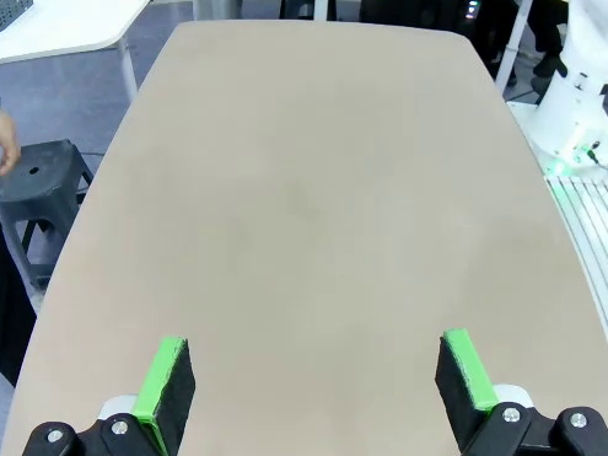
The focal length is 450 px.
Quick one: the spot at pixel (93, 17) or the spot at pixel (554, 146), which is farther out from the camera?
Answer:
spot at pixel (93, 17)
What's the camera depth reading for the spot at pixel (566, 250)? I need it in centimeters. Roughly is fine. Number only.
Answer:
47
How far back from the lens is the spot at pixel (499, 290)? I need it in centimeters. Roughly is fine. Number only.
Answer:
44
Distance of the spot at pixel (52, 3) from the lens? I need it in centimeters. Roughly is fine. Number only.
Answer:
101
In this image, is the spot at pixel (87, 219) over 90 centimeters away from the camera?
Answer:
nope
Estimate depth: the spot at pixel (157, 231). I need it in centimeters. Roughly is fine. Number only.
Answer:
47
